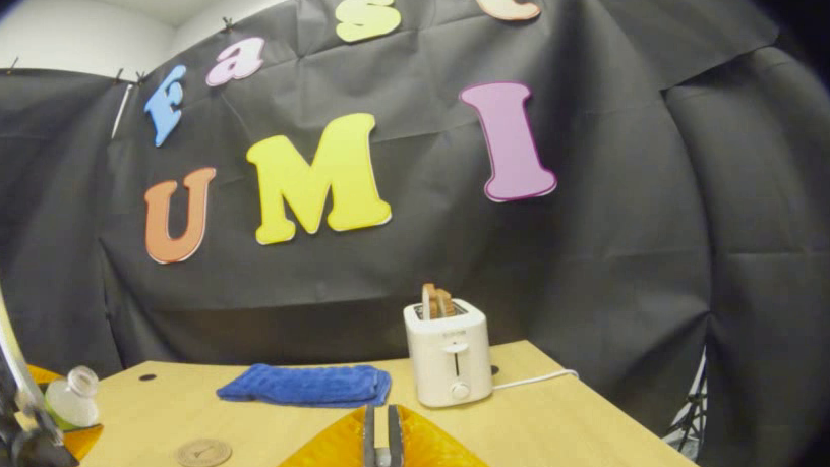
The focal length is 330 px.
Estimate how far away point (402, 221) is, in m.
0.689
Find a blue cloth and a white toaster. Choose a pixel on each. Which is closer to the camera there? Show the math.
Blue cloth: at (280, 385), depth ≈ 59.6 cm
White toaster: at (447, 339), depth ≈ 44.9 cm
Depths: 44.9 < 59.6
Closer: white toaster
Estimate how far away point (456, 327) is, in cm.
45.0
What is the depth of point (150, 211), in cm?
88.3
